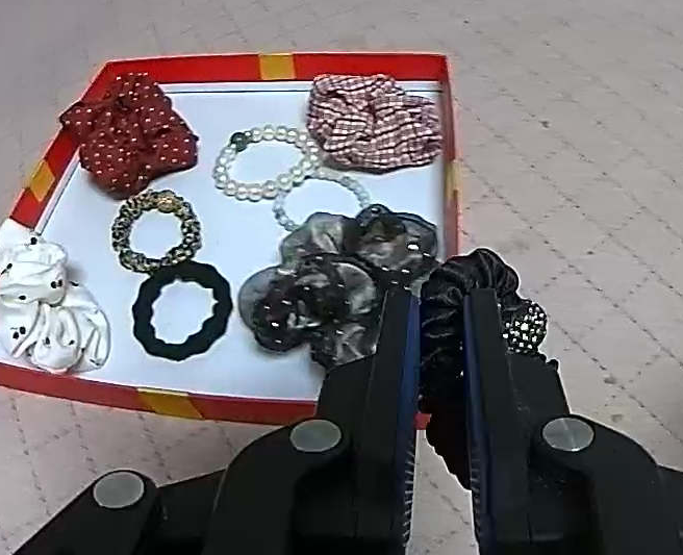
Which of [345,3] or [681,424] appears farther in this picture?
[345,3]

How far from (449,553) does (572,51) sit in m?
0.39

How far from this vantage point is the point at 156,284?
346 mm

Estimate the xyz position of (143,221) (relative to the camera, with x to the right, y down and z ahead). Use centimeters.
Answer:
(-12.3, -3.0, 38.3)

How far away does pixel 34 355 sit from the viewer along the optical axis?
289 mm

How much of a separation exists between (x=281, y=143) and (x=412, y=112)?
0.09 metres

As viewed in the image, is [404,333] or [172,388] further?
[172,388]

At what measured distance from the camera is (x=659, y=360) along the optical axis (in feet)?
0.96

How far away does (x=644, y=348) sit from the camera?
29.7 centimetres

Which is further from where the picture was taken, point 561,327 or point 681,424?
point 561,327

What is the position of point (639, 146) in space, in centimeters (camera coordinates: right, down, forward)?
(19.8, -8.3, 38.8)

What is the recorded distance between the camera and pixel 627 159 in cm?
38.2

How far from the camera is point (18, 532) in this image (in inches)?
10.74

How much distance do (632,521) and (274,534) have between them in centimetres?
4.1

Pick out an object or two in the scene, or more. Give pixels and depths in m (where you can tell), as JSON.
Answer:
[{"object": "pearl bracelet", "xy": [266, 160]}, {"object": "black satin scrunchie", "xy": [474, 289], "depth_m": 0.122}, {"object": "red-rimmed tray", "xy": [51, 168], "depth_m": 0.400}]

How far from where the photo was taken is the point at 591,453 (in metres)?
0.08

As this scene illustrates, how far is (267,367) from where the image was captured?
0.31 metres

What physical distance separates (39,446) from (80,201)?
0.17m
